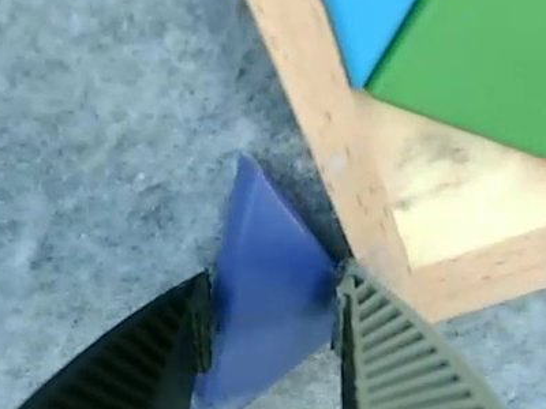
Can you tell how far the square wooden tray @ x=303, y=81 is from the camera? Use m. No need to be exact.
approx. 0.09m
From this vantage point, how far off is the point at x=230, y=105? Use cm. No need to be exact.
approx. 9cm
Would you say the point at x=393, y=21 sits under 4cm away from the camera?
nope
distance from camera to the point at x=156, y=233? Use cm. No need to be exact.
approx. 11cm
